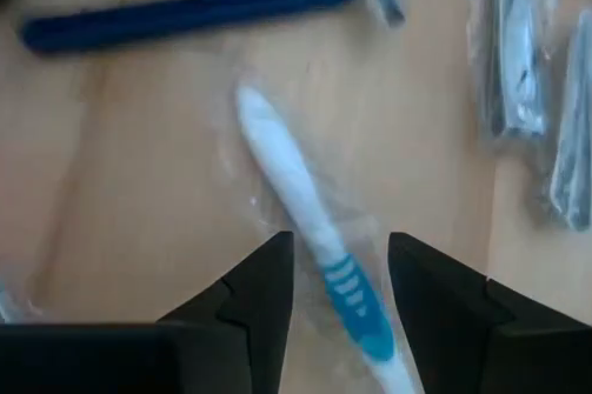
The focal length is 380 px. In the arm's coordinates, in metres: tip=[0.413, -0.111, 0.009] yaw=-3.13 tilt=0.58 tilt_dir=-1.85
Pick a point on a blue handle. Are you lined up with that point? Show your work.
Blue handle: at (358, 305)
Going straight down, the gripper lands at: (340, 252)
Offset right in the picture ≈ 0.004 m
Offset up in the picture ≈ -0.015 m
Picture right, in the arm's axes = (cos(yaw), sin(yaw)) = (cos(-3.13), sin(-3.13)) = (-1.000, -0.012)
Picture up, in the arm's axes = (-sin(yaw), cos(yaw)) = (0.012, -1.000)
Move = offset right × picture right + offset up × picture up = 0.004 × (-1.000, -0.012) + (-0.015) × (0.012, -1.000) = (-0.004, 0.015) m
Goal = tip + move = (0.413, -0.111) + (-0.004, 0.015) = (0.409, -0.096) m
Distance to move = √((-0.004)² + 0.015²) = 0.016 m
Lined up (within 0.02 m)? 0.016 < 0.02, so yes
